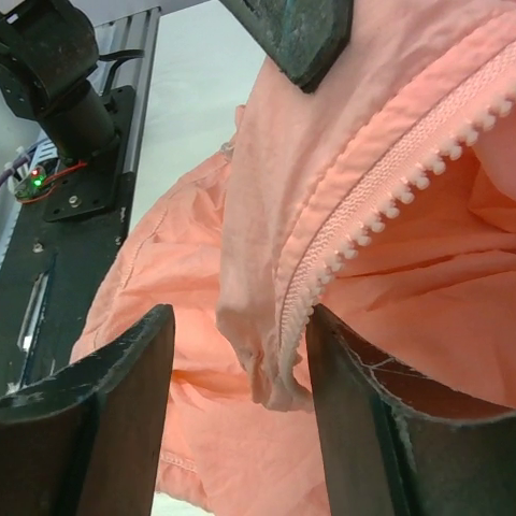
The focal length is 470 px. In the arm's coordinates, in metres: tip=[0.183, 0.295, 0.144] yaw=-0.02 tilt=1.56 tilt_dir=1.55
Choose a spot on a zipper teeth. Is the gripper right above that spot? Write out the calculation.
Zipper teeth: at (335, 242)
Spot straight below the gripper: (238, 311)
Error right in the image ~ 0.033 m
Error up in the image ~ -0.020 m, ignoring height (the point only appears above the landing spot because of the viewpoint)
Image right, in the arm's axes = (cos(yaw), sin(yaw)) = (cos(-0.02), sin(-0.02)) = (1.000, -0.020)
Image up, in the arm's axes = (-sin(yaw), cos(yaw)) = (0.020, 1.000)
Move = error right * image right + error up * image up = 0.033 * (1.000, -0.020) + (-0.020) * (0.020, 1.000) = (0.033, -0.021) m
Goal = tip + move = (0.183, 0.295) + (0.033, -0.021) = (0.216, 0.274) m
Length of the move = sqrt(0.033**2 + (-0.021)**2) = 0.039 m
Lined up (within 0.02 m)? 0.039 >= 0.02, so no
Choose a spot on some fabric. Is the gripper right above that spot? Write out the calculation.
Fabric: at (459, 196)
Spot straight below the gripper: (238, 311)
Error right in the image ~ 0.108 m
Error up in the image ~ 0.113 m
Image right, in the arm's axes = (cos(yaw), sin(yaw)) = (cos(-0.02), sin(-0.02)) = (1.000, -0.020)
Image up, in the arm's axes = (-sin(yaw), cos(yaw)) = (0.020, 1.000)
Move = error right * image right + error up * image up = 0.108 * (1.000, -0.020) + 0.113 * (0.020, 1.000) = (0.110, 0.111) m
Goal = tip + move = (0.183, 0.295) + (0.110, 0.111) = (0.293, 0.406) m
Length of the move = sqrt(0.110**2 + 0.111**2) = 0.156 m
Lined up (within 0.02 m)? 0.156 >= 0.02, so no
